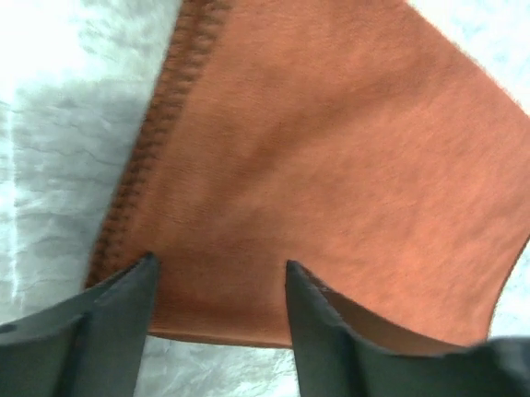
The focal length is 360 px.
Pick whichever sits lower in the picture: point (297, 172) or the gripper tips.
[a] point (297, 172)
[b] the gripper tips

b

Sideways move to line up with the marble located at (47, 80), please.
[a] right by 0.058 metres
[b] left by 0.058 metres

b

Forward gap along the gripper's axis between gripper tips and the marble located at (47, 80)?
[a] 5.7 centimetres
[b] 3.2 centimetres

b

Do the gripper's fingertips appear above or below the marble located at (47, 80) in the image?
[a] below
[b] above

a

